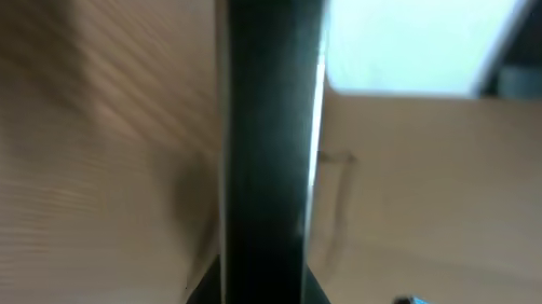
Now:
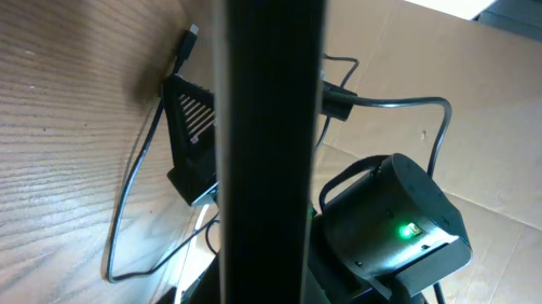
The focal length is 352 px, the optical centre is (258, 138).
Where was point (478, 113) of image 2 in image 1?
[517, 180]
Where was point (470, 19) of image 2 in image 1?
[472, 97]
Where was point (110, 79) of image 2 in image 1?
[133, 204]
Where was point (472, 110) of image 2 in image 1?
[509, 178]
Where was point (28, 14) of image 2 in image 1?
[71, 167]
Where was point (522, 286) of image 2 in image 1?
out of view
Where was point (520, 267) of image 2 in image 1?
out of view
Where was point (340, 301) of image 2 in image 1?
out of view
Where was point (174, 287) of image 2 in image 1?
out of view
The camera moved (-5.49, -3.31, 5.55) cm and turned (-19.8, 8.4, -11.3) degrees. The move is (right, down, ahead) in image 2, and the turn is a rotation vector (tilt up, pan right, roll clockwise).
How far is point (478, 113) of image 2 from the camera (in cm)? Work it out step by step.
Match in image 1: (517, 180)
Lens distortion: small
Without the rotation = (517, 180) rotated by (19.8, -8.4, 11.3) degrees = (444, 100)
Disparity in x = 444 − 478 = -34 px
Pixels from centre = 444 − 258 = 186 px
Depth = (focal length × move right − pixels from centre × move ahead) / disparity = (352 × (-5.49) − 186 × 5.55) / (-34) = (-1932.48 − 1032.3) / (-34) = -2964.78 / (-34) = 87.2 cm
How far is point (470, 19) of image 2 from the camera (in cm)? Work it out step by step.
Match in image 1: (472, 97)
Lens distortion: small
Without the rotation = (472, 97) rotated by (19.8, -8.4, 11.3) degrees = (436, 13)
Disparity in x = 436 − 470 = -34 px
Pixels from centre = 436 − 258 = 178 px
Depth = (focal length × move right − pixels from centre × move ahead) / disparity = (352 × (-5.49) − 178 × 5.55) / (-34) = (-1932.48 − 987.9) / (-34) = -2920.38 / (-34) = 85.9 cm
